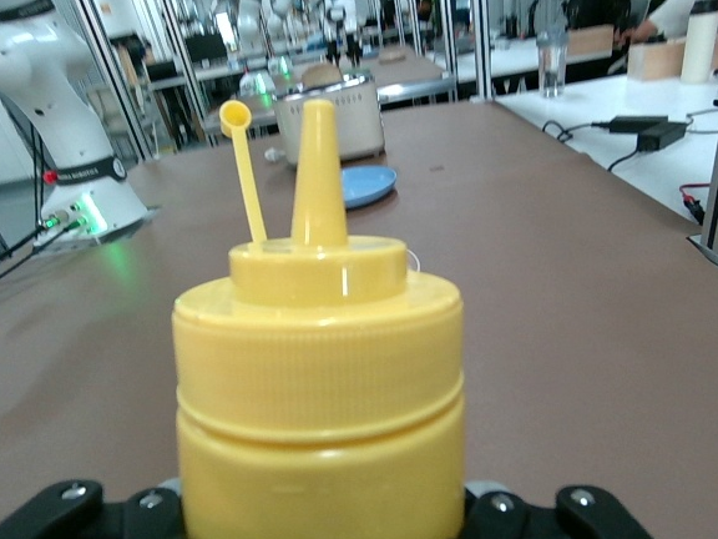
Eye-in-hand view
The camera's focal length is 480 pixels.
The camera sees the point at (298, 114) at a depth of 44.2 in.
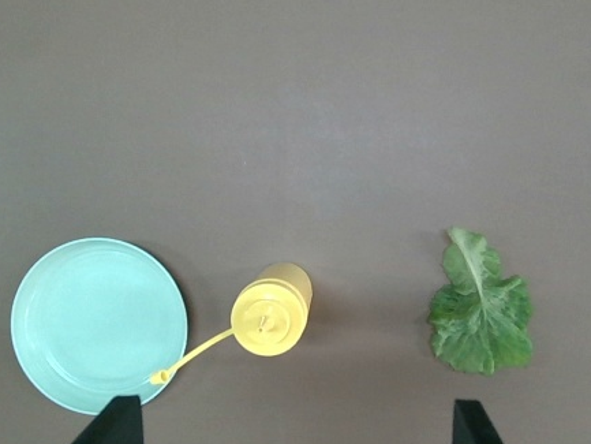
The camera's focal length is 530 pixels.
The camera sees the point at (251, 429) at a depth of 24.3 in.
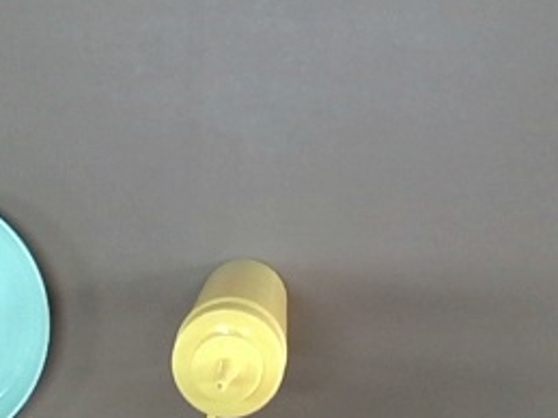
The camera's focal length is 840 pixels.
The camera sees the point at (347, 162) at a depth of 24.0 in.
